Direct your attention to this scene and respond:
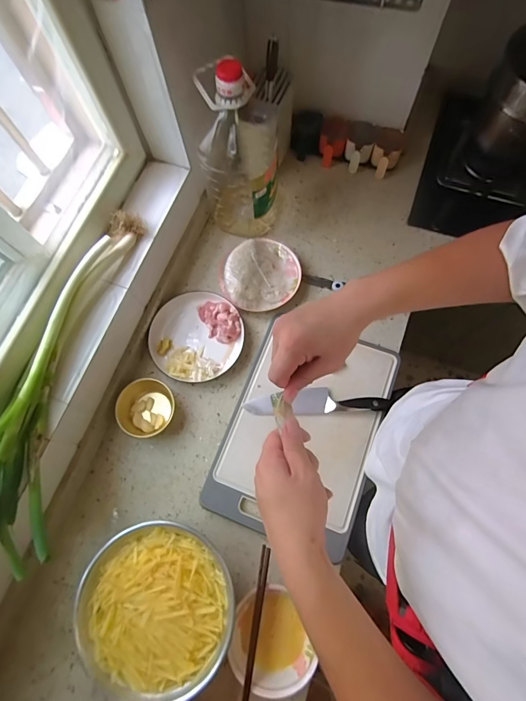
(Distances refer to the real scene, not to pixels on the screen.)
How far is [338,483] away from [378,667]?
39.6 centimetres

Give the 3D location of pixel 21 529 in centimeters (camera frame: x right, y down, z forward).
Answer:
(-44.1, 32.6, 66.9)

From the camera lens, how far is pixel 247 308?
2.622ft

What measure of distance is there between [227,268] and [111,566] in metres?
0.60

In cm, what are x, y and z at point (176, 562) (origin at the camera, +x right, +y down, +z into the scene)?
(-14.4, 35.6, 61.4)

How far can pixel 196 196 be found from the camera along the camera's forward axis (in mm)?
807

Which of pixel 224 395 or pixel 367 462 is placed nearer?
pixel 367 462

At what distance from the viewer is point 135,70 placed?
60.2 centimetres

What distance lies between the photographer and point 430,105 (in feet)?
3.37

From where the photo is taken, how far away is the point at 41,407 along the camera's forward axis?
61.7cm

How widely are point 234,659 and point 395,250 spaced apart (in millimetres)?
860

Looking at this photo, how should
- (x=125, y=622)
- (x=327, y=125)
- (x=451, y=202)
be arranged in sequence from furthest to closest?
(x=451, y=202), (x=327, y=125), (x=125, y=622)

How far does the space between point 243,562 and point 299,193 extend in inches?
32.55

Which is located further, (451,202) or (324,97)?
(451,202)

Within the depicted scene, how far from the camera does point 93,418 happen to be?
71.8 cm

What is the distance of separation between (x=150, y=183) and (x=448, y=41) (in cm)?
97.8

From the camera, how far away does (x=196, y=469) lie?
0.73 meters

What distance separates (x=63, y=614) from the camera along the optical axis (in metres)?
0.66

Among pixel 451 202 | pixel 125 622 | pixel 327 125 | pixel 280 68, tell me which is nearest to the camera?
pixel 125 622

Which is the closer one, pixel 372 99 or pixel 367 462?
pixel 367 462

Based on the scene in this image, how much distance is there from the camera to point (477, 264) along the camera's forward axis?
379 mm

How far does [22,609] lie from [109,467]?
0.27 metres

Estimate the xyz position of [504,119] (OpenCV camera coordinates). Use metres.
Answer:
(0.488, -0.465, 0.739)
